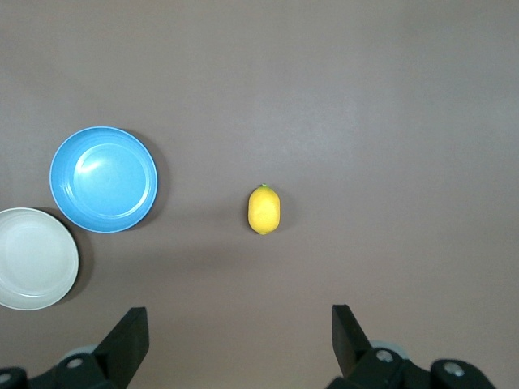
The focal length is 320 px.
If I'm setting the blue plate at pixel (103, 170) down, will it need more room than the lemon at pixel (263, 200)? yes
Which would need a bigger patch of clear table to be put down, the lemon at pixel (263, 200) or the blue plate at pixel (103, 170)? the blue plate
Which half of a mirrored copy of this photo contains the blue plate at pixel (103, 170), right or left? right
